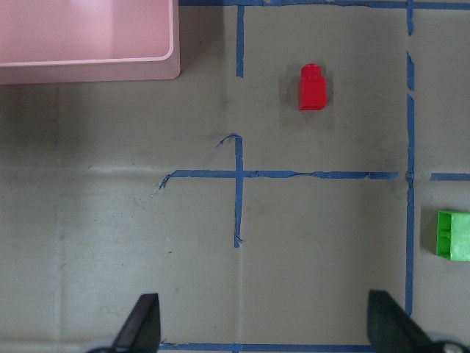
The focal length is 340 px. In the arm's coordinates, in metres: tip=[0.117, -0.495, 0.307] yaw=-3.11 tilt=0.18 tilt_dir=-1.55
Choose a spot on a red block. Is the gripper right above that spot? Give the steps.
Red block: at (311, 88)
Going straight down, the gripper lands at: (246, 234)
Offset right in the picture ≈ 0.087 m
Offset up in the picture ≈ 0.190 m
Picture right, in the arm's axes = (cos(yaw), sin(yaw)) = (cos(-3.11), sin(-3.11)) = (-1.000, -0.032)
Picture up, in the arm's axes = (-sin(yaw), cos(yaw)) = (0.032, -1.000)
Move = offset right × picture right + offset up × picture up = 0.087 × (-1.000, -0.032) + 0.190 × (0.032, -1.000) = (-0.081, -0.193) m
Goal = tip + move = (0.117, -0.495) + (-0.081, -0.193) = (0.036, -0.688) m
Distance to move = √((-0.081)² + (-0.193)²) = 0.209 m
Lined up (within 0.02 m)? 0.209 ≥ 0.02, so no
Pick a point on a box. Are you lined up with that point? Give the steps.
Box: at (88, 70)
Going straight down, the gripper lands at: (246, 234)
Offset right in the picture ≈ -0.185 m
Offset up in the picture ≈ 0.204 m
Picture right, in the arm's axes = (cos(yaw), sin(yaw)) = (cos(-3.11), sin(-3.11)) = (-1.000, -0.032)
Picture up, in the arm's axes = (-sin(yaw), cos(yaw)) = (0.032, -1.000)
Move = offset right × picture right + offset up × picture up = -0.185 × (-1.000, -0.032) + 0.204 × (0.032, -1.000) = (0.192, -0.198) m
Goal = tip + move = (0.117, -0.495) + (0.192, -0.198) = (0.309, -0.693) m
Distance to move = √(0.192² + (-0.198)²) = 0.276 m
Lined up (within 0.02 m)? 0.276 ≥ 0.02, so no
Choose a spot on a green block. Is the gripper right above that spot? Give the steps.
Green block: at (454, 235)
Going straight down, the gripper lands at: (246, 234)
Offset right in the picture ≈ 0.268 m
Offset up in the picture ≈ -0.003 m
Picture right, in the arm's axes = (cos(yaw), sin(yaw)) = (cos(-3.11), sin(-3.11)) = (-1.000, -0.032)
Picture up, in the arm's axes = (-sin(yaw), cos(yaw)) = (0.032, -1.000)
Move = offset right × picture right + offset up × picture up = 0.268 × (-1.000, -0.032) + (-0.003) × (0.032, -1.000) = (-0.268, -0.006) m
Goal = tip + move = (0.117, -0.495) + (-0.268, -0.006) = (-0.151, -0.501) m
Distance to move = √((-0.268)² + (-0.006)²) = 0.268 m
Lined up (within 0.02 m)? 0.268 ≥ 0.02, so no
